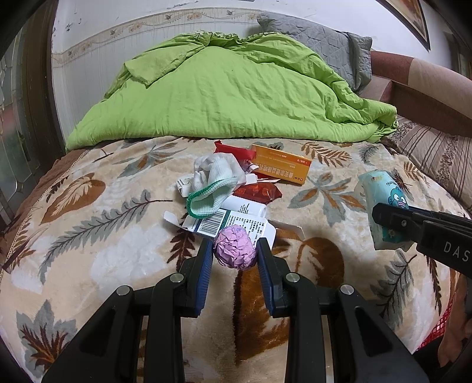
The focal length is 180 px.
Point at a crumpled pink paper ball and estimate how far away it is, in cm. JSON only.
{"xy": [235, 248], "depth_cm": 10.8}
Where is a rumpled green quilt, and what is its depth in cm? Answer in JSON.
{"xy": [224, 94], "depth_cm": 48.3}
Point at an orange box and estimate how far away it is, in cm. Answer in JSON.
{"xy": [280, 165], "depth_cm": 28.8}
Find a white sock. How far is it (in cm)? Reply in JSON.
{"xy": [212, 186], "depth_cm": 15.9}
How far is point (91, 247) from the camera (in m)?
0.173
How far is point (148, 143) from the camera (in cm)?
40.8
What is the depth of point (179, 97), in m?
0.450
